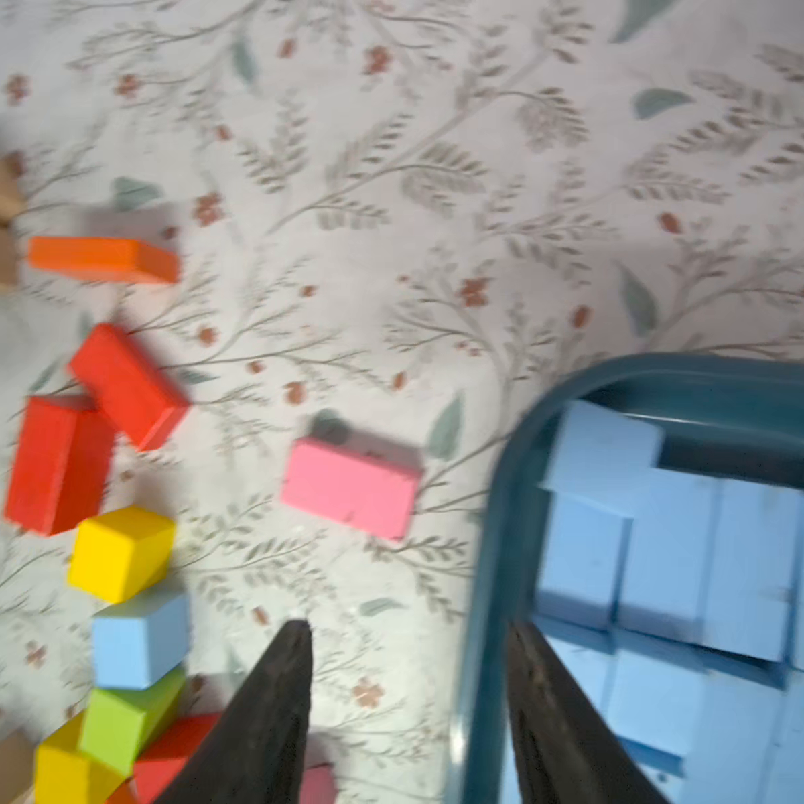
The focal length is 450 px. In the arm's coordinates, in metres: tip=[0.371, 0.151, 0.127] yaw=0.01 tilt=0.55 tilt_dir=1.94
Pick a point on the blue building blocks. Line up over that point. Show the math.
Blue building blocks: pixel (731, 557)
Spot straight below the gripper: (463, 526)
Gap right in the picture ≈ 0.101 m
Gap up in the picture ≈ -0.002 m
Picture right, in the arm's axes = (cos(yaw), sin(yaw)) = (cos(0.01), sin(0.01)) = (1.000, 0.010)
Picture up, in the arm's axes = (-sin(yaw), cos(yaw)) = (-0.010, 1.000)
Move = gap right × picture right + gap up × picture up = 0.101 × (1.000, 0.010) + (-0.002) × (-0.010, 1.000) = (0.101, -0.001) m
Goal = tip + move = (0.371, 0.151) + (0.101, -0.001) = (0.472, 0.150) m
Length of the move = √(0.101² + (-0.001)²) = 0.101 m
Lined up before moving (within 0.02 m)? 0.101 ≥ 0.02, so no
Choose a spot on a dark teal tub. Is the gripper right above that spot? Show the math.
Dark teal tub: pixel (488, 557)
Spot straight below the gripper: (463, 526)
Gap right in the picture ≈ 0.014 m
Gap up in the picture ≈ 0.006 m (measured in the arm's xy plane; from this camera angle, the point appears below the landing spot)
Picture right, in the arm's axes = (cos(yaw), sin(yaw)) = (cos(0.01), sin(0.01)) = (1.000, 0.010)
Picture up, in the arm's axes = (-sin(yaw), cos(yaw)) = (-0.010, 1.000)
Move = gap right × picture right + gap up × picture up = 0.014 × (1.000, 0.010) + 0.006 × (-0.010, 1.000) = (0.014, 0.006) m
Goal = tip + move = (0.371, 0.151) + (0.014, 0.006) = (0.385, 0.157) m
Length of the move = √(0.014² + 0.006²) = 0.015 m
Lined up (within 0.02 m)? 0.015 < 0.02, so yes
